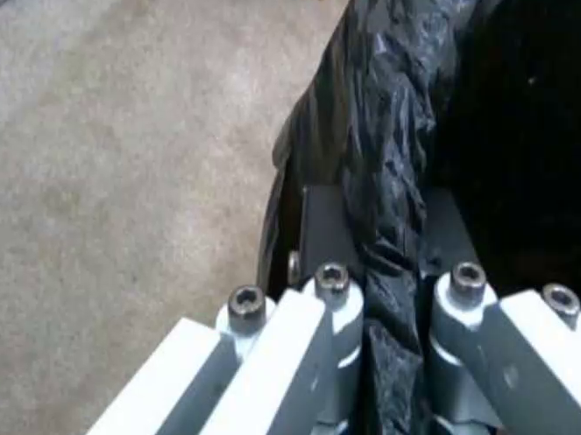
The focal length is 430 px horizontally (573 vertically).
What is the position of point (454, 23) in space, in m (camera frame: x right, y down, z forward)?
(0.044, -0.039, 0.107)

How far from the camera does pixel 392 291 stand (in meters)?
0.090

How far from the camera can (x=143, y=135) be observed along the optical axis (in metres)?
0.579

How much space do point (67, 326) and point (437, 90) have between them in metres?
0.424

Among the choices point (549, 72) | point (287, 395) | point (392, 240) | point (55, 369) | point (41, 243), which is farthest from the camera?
point (41, 243)

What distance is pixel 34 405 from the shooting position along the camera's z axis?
1.291 ft

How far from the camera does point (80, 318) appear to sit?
0.441 meters

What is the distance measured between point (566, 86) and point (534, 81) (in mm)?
16

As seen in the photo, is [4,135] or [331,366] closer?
[331,366]

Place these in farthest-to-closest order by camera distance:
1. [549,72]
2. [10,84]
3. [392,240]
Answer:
[10,84] → [549,72] → [392,240]

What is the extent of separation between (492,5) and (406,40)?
43 millimetres

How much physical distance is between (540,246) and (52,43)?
60.6 centimetres

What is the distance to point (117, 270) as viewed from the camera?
0.479 metres

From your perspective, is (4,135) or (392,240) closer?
(392,240)

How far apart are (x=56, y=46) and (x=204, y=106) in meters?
0.197

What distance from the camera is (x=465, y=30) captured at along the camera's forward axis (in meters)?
0.112

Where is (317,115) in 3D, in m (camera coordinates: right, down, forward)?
(0.009, -0.023, 0.129)

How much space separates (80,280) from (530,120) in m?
0.428

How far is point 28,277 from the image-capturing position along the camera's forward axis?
0.439 meters

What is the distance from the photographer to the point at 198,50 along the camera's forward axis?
2.331 ft

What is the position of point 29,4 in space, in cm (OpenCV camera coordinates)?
(-34.9, -21.6, 59.8)

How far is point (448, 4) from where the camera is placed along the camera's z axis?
107 mm

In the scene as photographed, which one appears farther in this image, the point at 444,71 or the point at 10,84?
the point at 10,84
